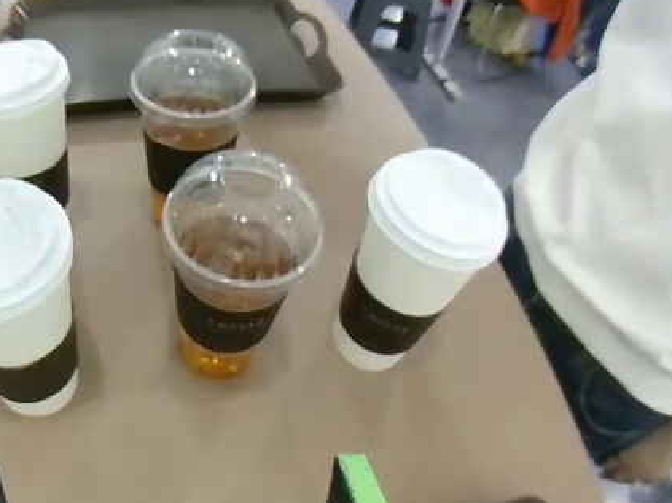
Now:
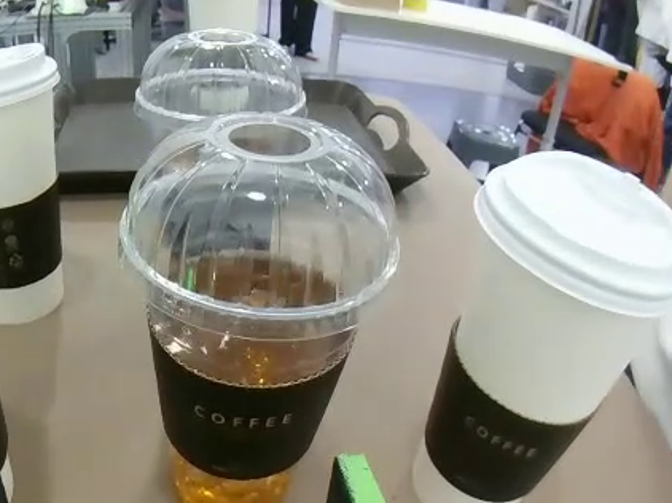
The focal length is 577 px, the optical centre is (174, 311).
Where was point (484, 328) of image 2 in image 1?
[373, 262]
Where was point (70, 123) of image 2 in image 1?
hidden
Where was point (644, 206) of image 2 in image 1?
[481, 191]
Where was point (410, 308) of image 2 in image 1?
[329, 207]
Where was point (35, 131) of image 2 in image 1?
[56, 117]
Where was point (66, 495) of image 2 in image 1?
[112, 371]
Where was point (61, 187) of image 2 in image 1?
hidden
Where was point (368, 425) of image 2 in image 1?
[303, 302]
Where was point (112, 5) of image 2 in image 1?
out of view
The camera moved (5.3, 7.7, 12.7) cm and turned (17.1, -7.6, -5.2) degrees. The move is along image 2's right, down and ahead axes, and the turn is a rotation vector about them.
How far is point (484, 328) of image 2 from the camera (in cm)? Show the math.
In image 1: (373, 262)
Lens distortion: too large to triangulate
Estimated depth ≈ 19.2 cm
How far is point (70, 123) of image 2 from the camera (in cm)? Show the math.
In image 1: hidden, so can't triangulate
Estimated depth ≈ 64.7 cm
